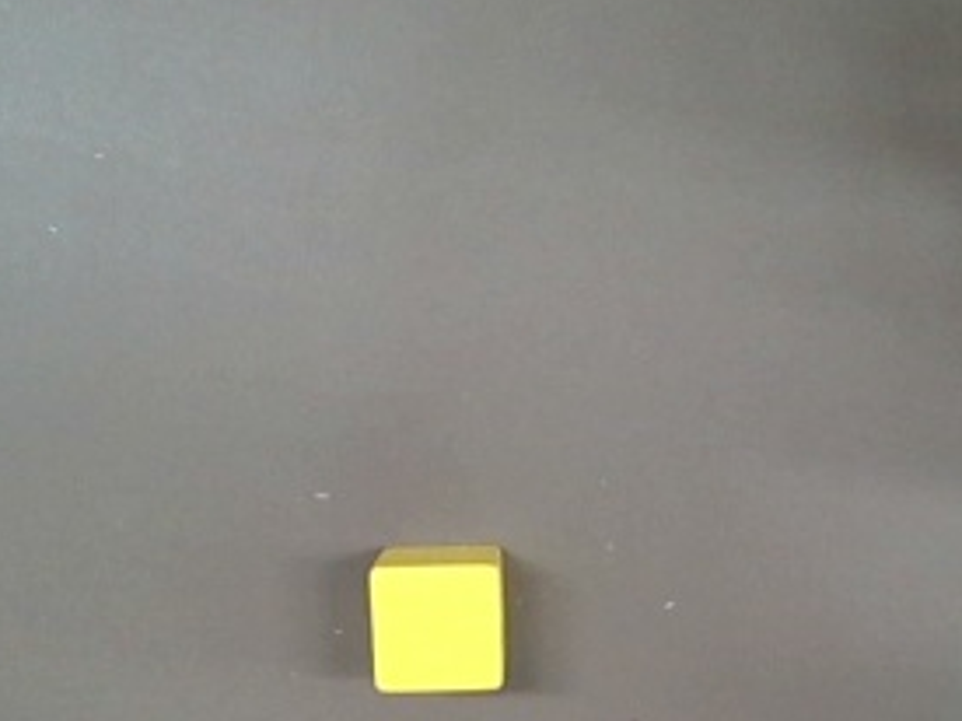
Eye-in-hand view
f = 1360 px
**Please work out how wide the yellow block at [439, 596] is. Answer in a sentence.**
The yellow block at [439, 596] is approximately 49 mm in width.

